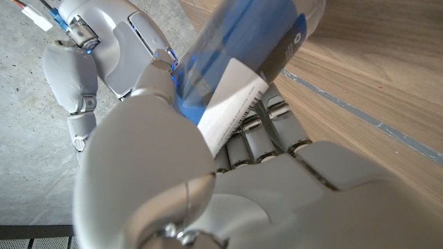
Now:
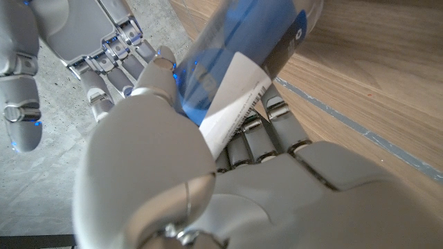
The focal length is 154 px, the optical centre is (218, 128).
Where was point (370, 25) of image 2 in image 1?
[378, 20]
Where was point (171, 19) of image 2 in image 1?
[180, 18]
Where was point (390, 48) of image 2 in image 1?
[399, 42]
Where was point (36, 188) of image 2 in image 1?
[66, 183]
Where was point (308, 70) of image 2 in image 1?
[318, 65]
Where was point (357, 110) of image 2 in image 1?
[369, 102]
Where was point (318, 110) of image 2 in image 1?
[330, 103]
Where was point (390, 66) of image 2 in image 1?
[400, 58]
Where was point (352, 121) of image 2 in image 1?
[364, 113]
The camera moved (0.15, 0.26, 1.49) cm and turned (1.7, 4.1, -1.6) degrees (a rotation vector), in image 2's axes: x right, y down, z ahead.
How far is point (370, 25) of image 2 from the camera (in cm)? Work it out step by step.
In image 1: (378, 20)
Lens distortion: small, but non-square pixels can throw off triangulation
Depth ≈ 13.7 cm
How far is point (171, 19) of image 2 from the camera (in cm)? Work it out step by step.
In image 1: (180, 18)
Lens distortion: small, but non-square pixels can throw off triangulation
Depth ≈ 73.7 cm
